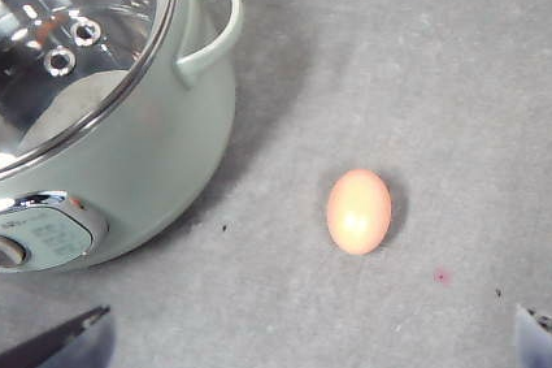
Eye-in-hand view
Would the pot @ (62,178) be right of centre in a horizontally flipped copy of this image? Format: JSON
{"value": "yes"}

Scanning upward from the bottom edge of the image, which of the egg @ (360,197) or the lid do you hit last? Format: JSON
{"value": "the lid"}

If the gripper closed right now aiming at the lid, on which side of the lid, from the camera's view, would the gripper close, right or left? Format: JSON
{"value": "right"}

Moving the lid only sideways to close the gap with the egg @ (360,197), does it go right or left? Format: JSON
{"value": "right"}

